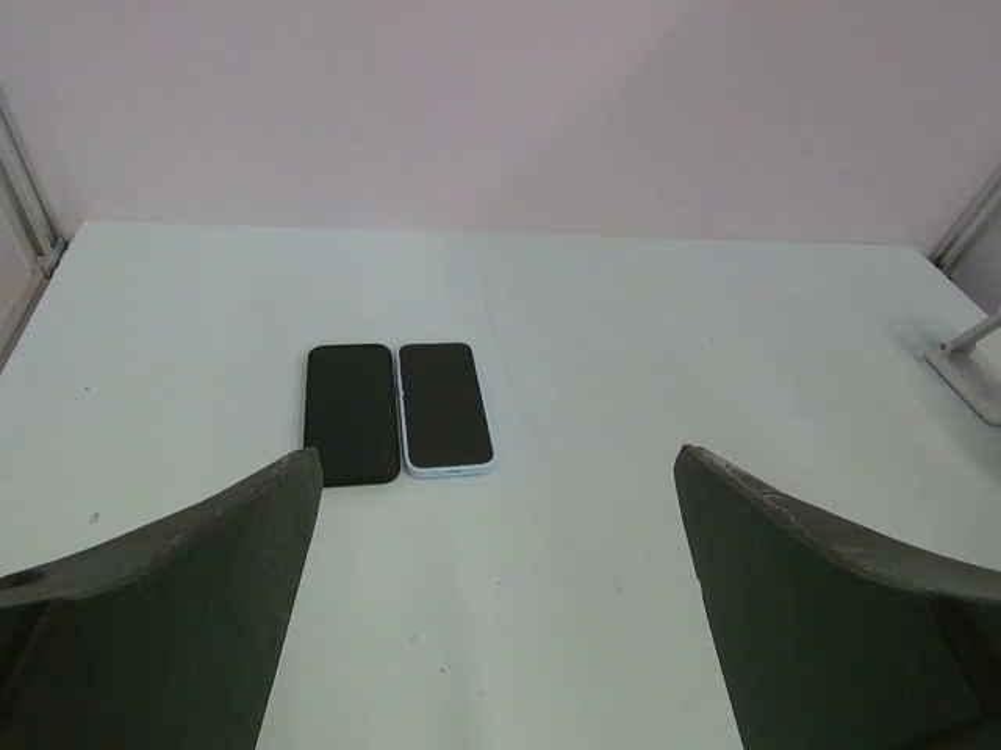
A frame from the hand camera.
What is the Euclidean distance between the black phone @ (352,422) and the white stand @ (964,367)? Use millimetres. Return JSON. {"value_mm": 690}
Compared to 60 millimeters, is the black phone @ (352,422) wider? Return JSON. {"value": true}
